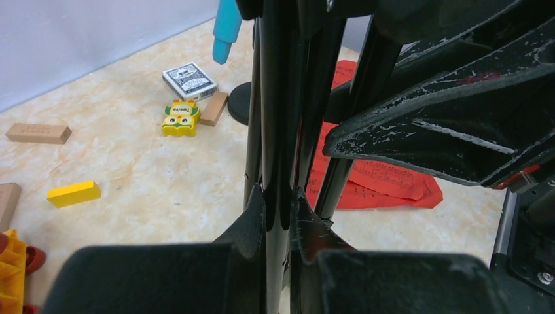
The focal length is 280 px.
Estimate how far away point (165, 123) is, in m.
0.434
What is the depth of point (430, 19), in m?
0.072
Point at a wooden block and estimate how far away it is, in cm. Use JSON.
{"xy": [23, 132], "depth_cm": 40.5}
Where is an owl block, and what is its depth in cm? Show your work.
Pixel: (180, 122)
Endpoints: (165, 118), (199, 118)
Size in the image = 199 − 165 = 34 px
Physical size ≈ 5.1 cm
Depth = focal length × physical size / size in the image = 280 × 5.1 / 34 = 42.0 cm
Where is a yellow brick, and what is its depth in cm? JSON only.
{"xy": [82, 192], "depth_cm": 34.6}
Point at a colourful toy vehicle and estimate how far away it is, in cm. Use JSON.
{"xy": [21, 258], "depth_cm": 28.7}
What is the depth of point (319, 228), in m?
0.090
